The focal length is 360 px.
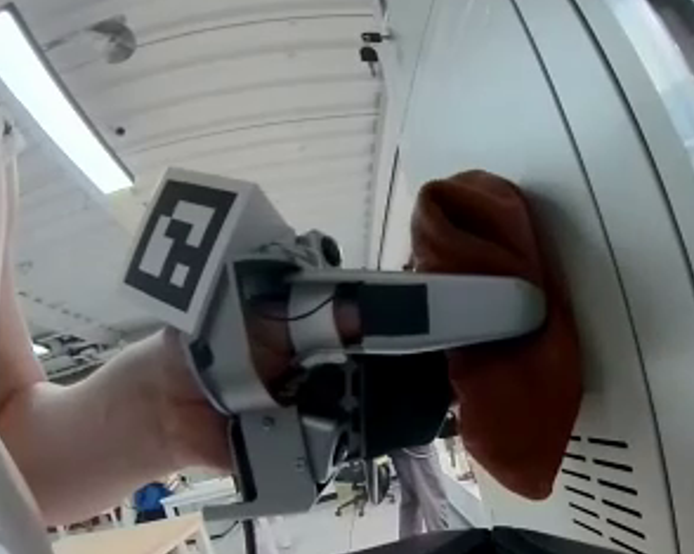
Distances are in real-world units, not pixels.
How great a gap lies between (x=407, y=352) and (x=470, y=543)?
2.95 inches

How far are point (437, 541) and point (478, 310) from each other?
8.5 cm

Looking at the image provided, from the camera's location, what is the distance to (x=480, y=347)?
0.466ft

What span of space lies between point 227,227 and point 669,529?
0.694ft

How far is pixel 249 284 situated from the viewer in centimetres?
15.1

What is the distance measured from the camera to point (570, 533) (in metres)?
0.145

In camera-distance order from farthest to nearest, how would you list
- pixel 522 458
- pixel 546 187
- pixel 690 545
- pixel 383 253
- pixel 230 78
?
1. pixel 383 253
2. pixel 230 78
3. pixel 546 187
4. pixel 522 458
5. pixel 690 545

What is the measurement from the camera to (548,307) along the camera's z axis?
0.133m

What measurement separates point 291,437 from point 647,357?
14.7cm

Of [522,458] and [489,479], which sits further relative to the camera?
[489,479]

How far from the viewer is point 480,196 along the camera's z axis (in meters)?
0.145

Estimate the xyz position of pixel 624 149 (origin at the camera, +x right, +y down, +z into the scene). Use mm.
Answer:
(88, -49, 96)

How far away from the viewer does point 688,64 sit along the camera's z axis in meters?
0.066

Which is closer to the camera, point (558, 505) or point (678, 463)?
point (678, 463)

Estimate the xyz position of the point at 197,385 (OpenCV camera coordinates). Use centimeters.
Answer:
(-6.8, 4.5, 16.0)

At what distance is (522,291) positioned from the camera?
130 millimetres

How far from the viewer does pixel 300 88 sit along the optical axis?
214.9 cm
